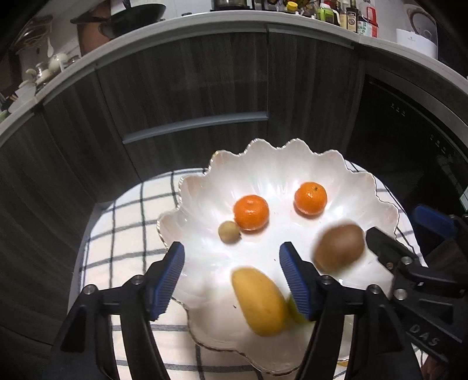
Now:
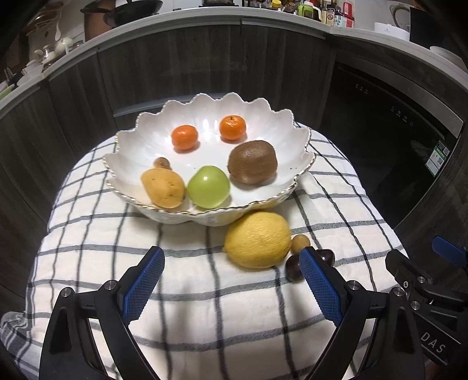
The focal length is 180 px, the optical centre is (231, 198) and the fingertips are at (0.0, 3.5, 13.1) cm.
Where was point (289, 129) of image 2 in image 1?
[371, 200]
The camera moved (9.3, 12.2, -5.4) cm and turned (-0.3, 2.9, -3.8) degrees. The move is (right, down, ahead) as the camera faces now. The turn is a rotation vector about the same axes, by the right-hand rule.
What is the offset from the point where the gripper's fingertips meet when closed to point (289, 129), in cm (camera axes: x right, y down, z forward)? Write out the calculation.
Match in image 1: (371, 200)
Lens distortion: too large to triangulate
Depth ≈ 25.6 cm
Right of the camera ≈ 9.0 cm
Down from the camera ≈ -10.8 cm
Offset = (right, down, depth) - fingertips = (9.0, -10.8, 25.6) - (0.0, 3.5, 13.1) = (9.0, -14.3, 12.5) cm
Between the fingers? no
